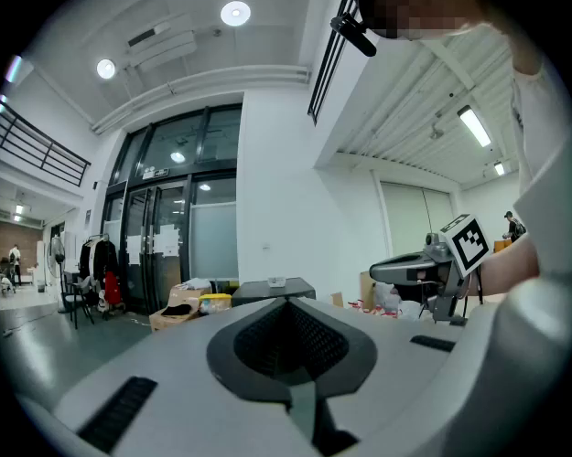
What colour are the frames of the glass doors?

Black or dark grey

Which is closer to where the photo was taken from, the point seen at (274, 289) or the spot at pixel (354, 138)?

The point seen at (274, 289)

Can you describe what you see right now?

I see a tall, bright indoor space with white walls, dark-framed glass doors, a clothes rack and boxes, with a person close by on the right next to a device bearing a black-and-white square marker.

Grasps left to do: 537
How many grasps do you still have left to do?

I have 537 grasps left to do.

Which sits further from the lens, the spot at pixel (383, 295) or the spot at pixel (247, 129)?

The spot at pixel (247, 129)

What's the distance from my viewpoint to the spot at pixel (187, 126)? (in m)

2.42 metres

